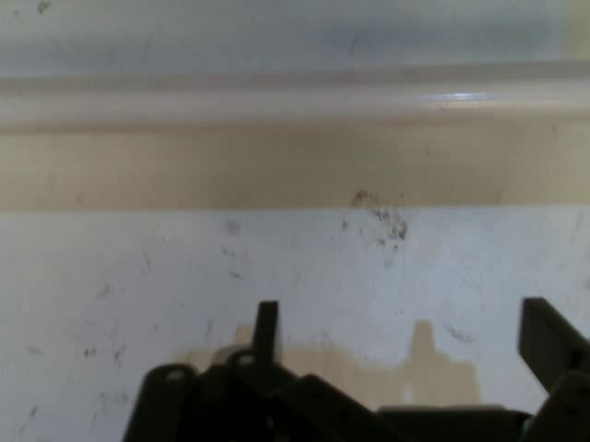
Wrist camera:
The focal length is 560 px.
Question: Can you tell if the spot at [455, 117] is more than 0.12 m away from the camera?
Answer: yes

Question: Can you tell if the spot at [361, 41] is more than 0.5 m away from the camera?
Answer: no

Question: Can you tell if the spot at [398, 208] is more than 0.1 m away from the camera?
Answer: yes

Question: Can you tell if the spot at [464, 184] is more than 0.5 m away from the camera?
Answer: no

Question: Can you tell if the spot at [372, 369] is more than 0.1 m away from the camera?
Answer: yes

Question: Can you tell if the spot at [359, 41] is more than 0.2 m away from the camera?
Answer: yes

